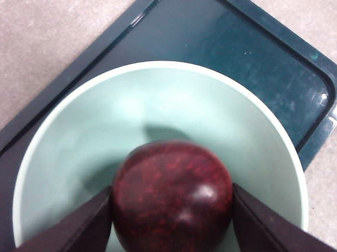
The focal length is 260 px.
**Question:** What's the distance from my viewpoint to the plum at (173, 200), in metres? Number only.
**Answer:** 0.100

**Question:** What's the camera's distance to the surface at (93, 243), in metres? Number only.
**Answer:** 0.095

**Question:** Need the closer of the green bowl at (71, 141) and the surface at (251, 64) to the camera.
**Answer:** green bowl at (71, 141)

